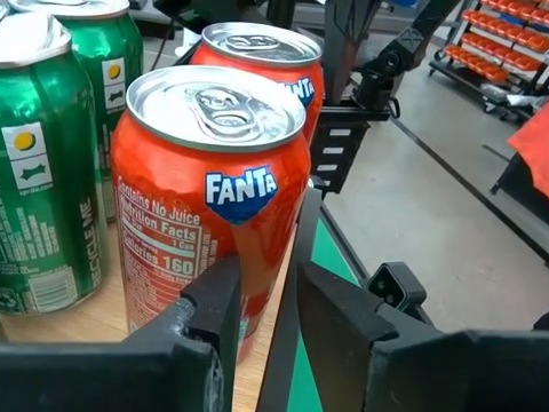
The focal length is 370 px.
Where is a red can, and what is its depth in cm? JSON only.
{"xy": [261, 49], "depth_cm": 14.6}
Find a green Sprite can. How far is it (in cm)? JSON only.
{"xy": [98, 23], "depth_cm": 16.7}
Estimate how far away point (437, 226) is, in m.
1.97
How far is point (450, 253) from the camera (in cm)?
181.4
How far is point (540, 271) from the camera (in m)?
1.80
